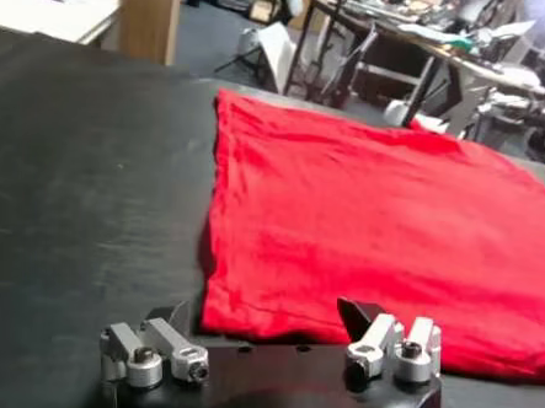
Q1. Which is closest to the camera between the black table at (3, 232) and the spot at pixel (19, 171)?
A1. Pretty sure it's the black table at (3, 232).

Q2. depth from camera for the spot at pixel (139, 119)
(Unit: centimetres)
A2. 41.4 centimetres, roughly.

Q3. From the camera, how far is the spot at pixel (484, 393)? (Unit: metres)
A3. Around 0.252 metres.

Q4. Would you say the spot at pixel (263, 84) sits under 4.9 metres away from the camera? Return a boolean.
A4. true

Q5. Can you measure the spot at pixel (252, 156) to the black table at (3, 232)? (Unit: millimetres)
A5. They're about 239 millimetres apart.

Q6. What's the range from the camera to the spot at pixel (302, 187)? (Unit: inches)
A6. Depth: 15.5 inches.

